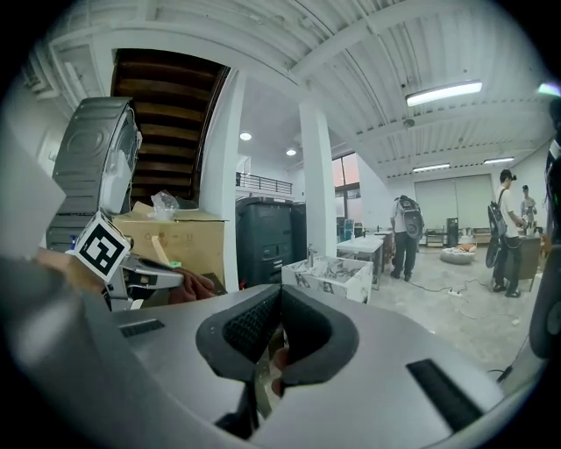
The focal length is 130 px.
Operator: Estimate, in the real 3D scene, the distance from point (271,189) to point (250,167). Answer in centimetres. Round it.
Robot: 179
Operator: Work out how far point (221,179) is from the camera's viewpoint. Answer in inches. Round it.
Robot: 35
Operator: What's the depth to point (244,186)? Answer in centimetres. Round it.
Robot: 716
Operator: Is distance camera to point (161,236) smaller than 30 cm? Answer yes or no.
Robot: No
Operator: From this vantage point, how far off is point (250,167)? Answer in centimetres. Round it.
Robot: 725
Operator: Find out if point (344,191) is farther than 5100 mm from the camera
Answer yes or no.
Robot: Yes
